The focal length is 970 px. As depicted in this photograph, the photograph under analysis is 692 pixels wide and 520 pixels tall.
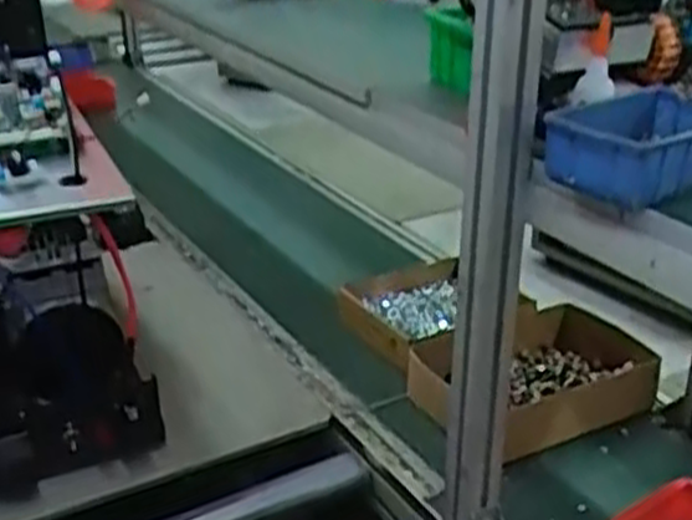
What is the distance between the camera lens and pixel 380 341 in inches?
51.42

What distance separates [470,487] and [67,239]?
0.493m

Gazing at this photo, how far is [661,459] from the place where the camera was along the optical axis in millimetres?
1136

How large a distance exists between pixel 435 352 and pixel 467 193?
1.253 feet

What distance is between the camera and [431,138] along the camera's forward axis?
112.8 cm

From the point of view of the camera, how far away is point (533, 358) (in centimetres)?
127.9

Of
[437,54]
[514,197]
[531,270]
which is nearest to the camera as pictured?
[514,197]

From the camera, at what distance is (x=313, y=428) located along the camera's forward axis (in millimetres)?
1173

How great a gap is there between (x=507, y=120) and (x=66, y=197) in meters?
0.450

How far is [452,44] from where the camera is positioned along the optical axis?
1053 mm

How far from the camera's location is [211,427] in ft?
3.770

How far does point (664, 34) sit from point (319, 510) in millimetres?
623

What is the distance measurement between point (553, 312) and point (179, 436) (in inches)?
21.01

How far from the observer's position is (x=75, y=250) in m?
1.065

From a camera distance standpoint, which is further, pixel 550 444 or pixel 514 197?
pixel 550 444

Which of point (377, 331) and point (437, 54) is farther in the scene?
point (377, 331)

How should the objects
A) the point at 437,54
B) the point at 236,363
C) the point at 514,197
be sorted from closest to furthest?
the point at 514,197, the point at 437,54, the point at 236,363

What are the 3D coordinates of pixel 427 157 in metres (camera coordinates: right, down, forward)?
(0.097, -0.121, 1.141)

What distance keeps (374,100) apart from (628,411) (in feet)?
1.594

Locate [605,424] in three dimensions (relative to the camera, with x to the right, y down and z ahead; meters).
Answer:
(0.311, 0.197, 1.163)

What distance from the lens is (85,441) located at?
1062 millimetres

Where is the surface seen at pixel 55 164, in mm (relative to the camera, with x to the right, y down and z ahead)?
(-313, -102, 1039)
